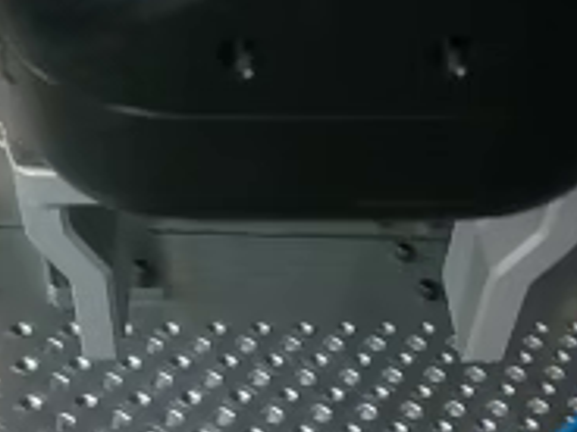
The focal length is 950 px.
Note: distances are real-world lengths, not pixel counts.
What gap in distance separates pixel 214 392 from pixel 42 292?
8.5 cm

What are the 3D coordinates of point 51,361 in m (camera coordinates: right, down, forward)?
(-0.089, 0.055, 0.351)

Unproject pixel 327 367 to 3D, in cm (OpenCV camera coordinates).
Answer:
(1.6, 6.3, 39.0)

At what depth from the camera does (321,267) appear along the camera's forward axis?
450 millimetres

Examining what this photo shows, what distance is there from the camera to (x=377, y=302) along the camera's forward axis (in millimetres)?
438

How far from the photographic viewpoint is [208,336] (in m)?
0.387

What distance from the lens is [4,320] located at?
0.363 meters

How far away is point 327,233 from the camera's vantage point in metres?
0.476

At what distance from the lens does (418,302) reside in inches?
17.55

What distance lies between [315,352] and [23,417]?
0.416 feet

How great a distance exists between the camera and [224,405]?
1.167 feet

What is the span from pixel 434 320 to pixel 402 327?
18 mm

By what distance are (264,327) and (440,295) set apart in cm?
9.7

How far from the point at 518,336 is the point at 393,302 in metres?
0.059

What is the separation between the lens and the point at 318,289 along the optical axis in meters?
0.434

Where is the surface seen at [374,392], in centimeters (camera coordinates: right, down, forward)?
(3.5, 7.2, 38.8)

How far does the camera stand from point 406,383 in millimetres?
394
